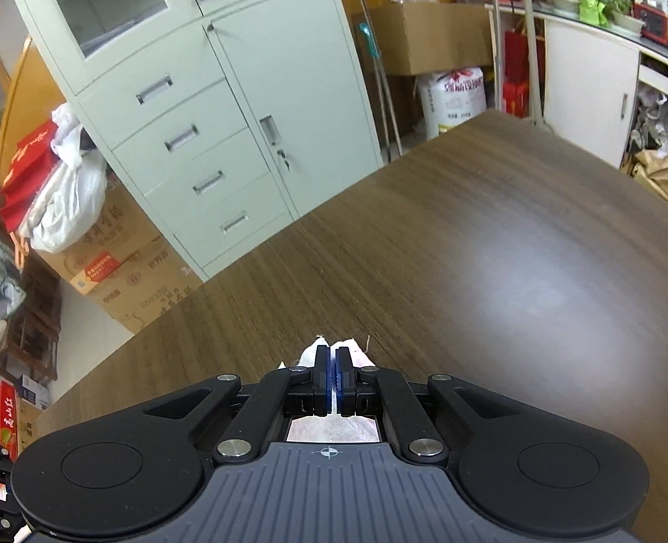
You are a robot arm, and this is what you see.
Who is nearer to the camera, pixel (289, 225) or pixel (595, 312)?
pixel (595, 312)

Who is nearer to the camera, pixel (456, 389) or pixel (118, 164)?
pixel (456, 389)

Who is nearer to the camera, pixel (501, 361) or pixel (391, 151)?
pixel (501, 361)

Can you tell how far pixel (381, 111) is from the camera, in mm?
1151

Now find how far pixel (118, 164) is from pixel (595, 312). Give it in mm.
1019

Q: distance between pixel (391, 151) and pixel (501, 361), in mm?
1294

